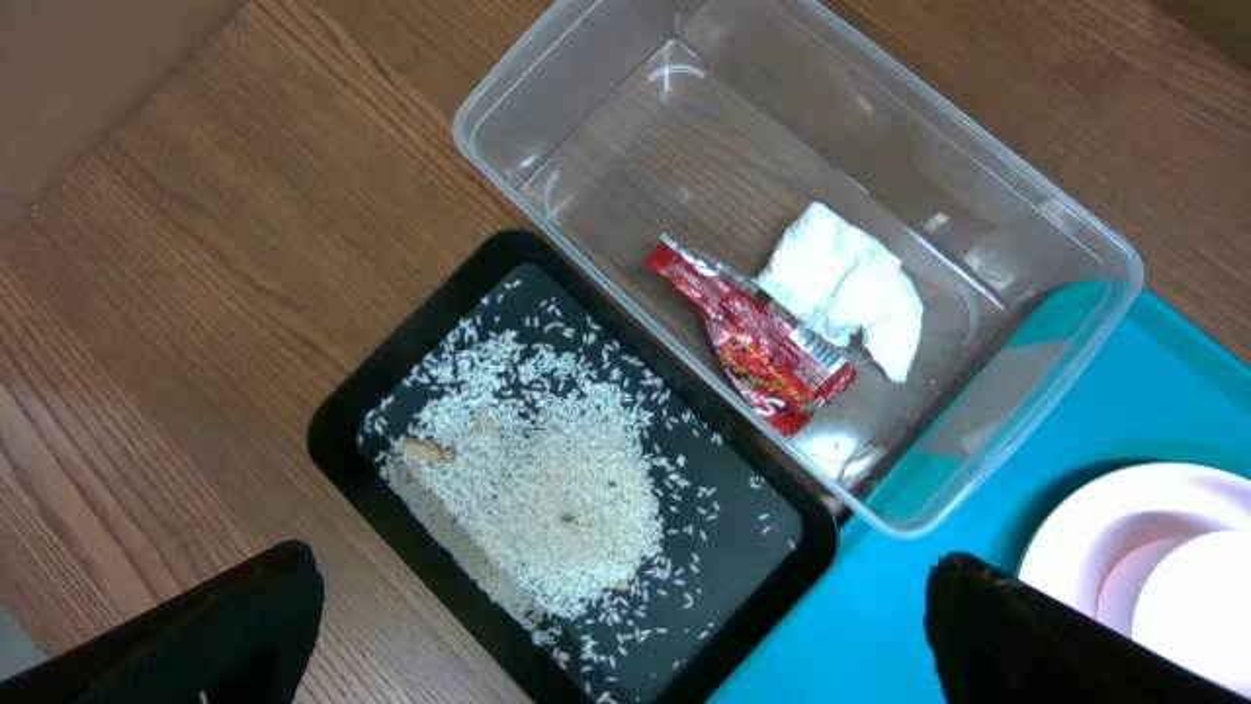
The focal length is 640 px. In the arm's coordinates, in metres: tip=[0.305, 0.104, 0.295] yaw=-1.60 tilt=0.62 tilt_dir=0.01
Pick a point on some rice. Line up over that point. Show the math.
Rice: pixel (536, 507)
Where the gripper would land: (640, 491)
Offset right in the image ≈ -0.065 m
Offset up in the image ≈ -0.011 m
Image right, in the arm's axes = (cos(yaw), sin(yaw)) = (cos(-1.60), sin(-1.60)) = (-0.029, -1.000)
Image up, in the arm's axes = (-sin(yaw), cos(yaw)) = (1.000, -0.029)
Move = offset right * image right + offset up * image up = -0.065 * (-0.029, -1.000) + (-0.011) * (1.000, -0.029) = (-0.009, 0.065) m
New position = tip + move = (0.305, 0.104) + (-0.009, 0.065) = (0.296, 0.169) m
Distance to move = sqrt((-0.009)^2 + 0.065^2) = 0.066 m
Lined up before the move (within 0.02 m)? 0.066 >= 0.02, so no
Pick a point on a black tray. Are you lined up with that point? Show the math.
Black tray: pixel (489, 274)
Where the gripper would land: (640, 491)
Offset right in the image ≈ -0.099 m
Offset up in the image ≈ 0.137 m
Image right, in the arm's axes = (cos(yaw), sin(yaw)) = (cos(-1.60), sin(-1.60)) = (-0.029, -1.000)
Image up, in the arm's axes = (-sin(yaw), cos(yaw)) = (1.000, -0.029)
Move = offset right * image right + offset up * image up = -0.099 * (-0.029, -1.000) + 0.137 * (1.000, -0.029) = (0.140, 0.095) m
New position = tip + move = (0.305, 0.104) + (0.140, 0.095) = (0.445, 0.199) m
Distance to move = sqrt(0.140^2 + 0.095^2) = 0.169 m
Lined up (within 0.02 m)? 0.169 >= 0.02, so no
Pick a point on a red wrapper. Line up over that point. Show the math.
Red wrapper: pixel (788, 370)
Where the gripper would land: (640, 491)
Offset right in the image ≈ 0.085 m
Offset up in the image ≈ 0.070 m
Image right, in the arm's axes = (cos(yaw), sin(yaw)) = (cos(-1.60), sin(-1.60)) = (-0.029, -1.000)
Image up, in the arm's axes = (-sin(yaw), cos(yaw)) = (1.000, -0.029)
Move = offset right * image right + offset up * image up = 0.085 * (-0.029, -1.000) + 0.070 * (1.000, -0.029) = (0.068, -0.087) m
New position = tip + move = (0.305, 0.104) + (0.068, -0.087) = (0.373, 0.017) m
Distance to move = sqrt(0.068^2 + (-0.087)^2) = 0.110 m
Lined up before the move (within 0.02 m)? 0.110 >= 0.02, so no
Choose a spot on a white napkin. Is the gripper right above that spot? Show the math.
White napkin: pixel (831, 276)
Where the gripper would land: (640, 491)
Offset right in the image ≈ 0.111 m
Offset up in the image ≈ 0.125 m
Image right, in the arm's axes = (cos(yaw), sin(yaw)) = (cos(-1.60), sin(-1.60)) = (-0.029, -1.000)
Image up, in the arm's axes = (-sin(yaw), cos(yaw)) = (1.000, -0.029)
Move = offset right * image right + offset up * image up = 0.111 * (-0.029, -1.000) + 0.125 * (1.000, -0.029) = (0.122, -0.115) m
New position = tip + move = (0.305, 0.104) + (0.122, -0.115) = (0.427, -0.011) m
Distance to move = sqrt(0.122^2 + (-0.115)^2) = 0.168 m
Lined up (within 0.02 m)? 0.168 >= 0.02, so no
